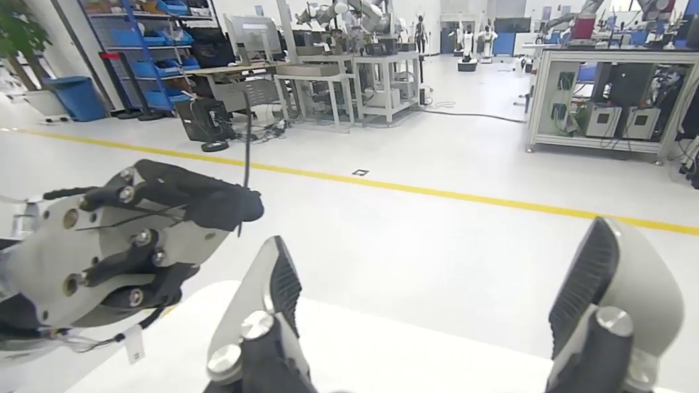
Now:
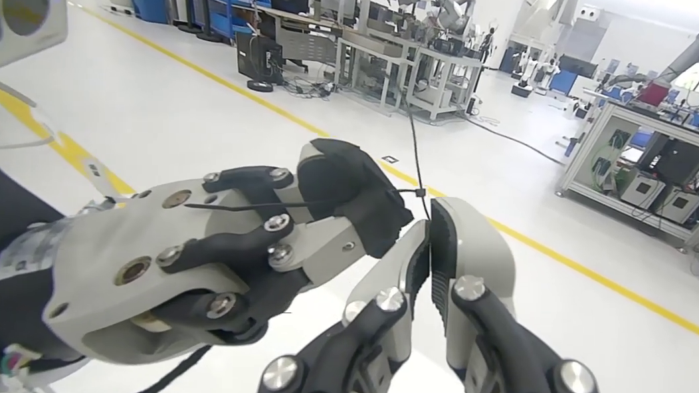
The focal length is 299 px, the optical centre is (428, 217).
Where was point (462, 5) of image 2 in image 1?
[380, 5]
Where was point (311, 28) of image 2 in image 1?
[245, 74]
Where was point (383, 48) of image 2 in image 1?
[320, 71]
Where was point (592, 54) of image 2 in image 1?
[523, 8]
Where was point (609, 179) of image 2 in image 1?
[570, 120]
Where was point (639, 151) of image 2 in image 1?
[590, 85]
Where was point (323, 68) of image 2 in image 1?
[270, 109]
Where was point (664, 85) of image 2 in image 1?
[589, 17]
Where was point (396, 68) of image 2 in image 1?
[339, 85]
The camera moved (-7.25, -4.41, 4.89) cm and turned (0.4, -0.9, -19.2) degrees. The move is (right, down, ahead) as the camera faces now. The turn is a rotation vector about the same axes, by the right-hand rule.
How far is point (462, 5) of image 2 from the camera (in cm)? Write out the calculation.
Same point in image 1: (380, 5)
Lens distortion: small
Without the rotation = (380, 5) rotated by (-0.4, 0.9, 19.2) degrees = (457, 5)
Shift in x = 457 - 462 = -5 px, too small to triangulate
Depth ≈ 405.9 cm
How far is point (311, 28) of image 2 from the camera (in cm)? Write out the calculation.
Same point in image 1: (245, 74)
Lens distortion: small
Without the rotation = (245, 74) rotated by (-0.4, 0.9, 19.2) degrees = (308, 27)
Shift in x = 308 - 311 = -3 px, too small to triangulate
Depth ≈ 374.3 cm
